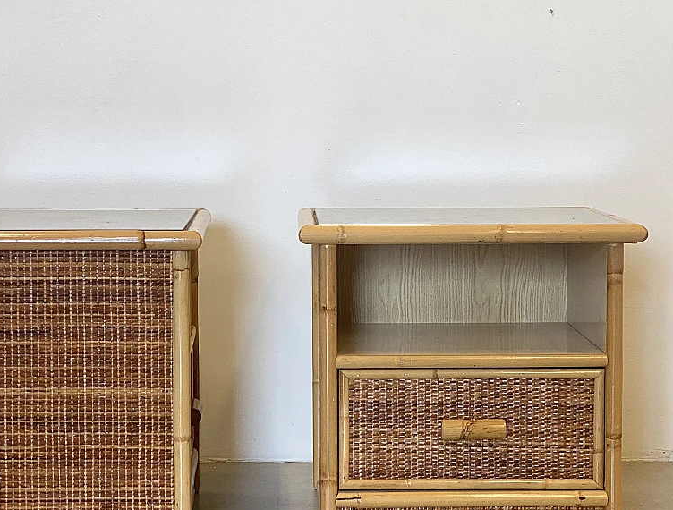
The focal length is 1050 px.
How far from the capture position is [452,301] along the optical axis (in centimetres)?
256

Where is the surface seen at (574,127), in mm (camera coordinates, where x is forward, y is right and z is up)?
(2636, 587, 316)

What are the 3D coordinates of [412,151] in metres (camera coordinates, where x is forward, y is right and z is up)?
(2.62, 0.19, 0.26)

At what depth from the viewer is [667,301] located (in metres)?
2.71

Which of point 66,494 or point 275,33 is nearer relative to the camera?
point 66,494

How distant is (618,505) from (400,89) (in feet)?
3.61

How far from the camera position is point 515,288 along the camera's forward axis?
8.41 feet

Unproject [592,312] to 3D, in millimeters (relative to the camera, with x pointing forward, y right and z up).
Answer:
(2247, 540, -122)

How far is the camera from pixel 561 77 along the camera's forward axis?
8.60 feet

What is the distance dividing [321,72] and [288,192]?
0.31 metres

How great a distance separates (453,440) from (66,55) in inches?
51.7

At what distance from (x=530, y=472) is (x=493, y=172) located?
82 centimetres

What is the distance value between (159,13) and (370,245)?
2.52 ft

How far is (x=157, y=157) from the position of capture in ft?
8.46

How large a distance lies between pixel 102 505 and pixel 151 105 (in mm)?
1028

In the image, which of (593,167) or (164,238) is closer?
(164,238)

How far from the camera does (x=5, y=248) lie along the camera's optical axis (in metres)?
1.92

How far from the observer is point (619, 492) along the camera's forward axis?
6.95 feet

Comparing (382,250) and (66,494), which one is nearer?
(66,494)

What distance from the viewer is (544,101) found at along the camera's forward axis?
2.62 meters

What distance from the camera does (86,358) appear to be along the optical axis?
197 cm
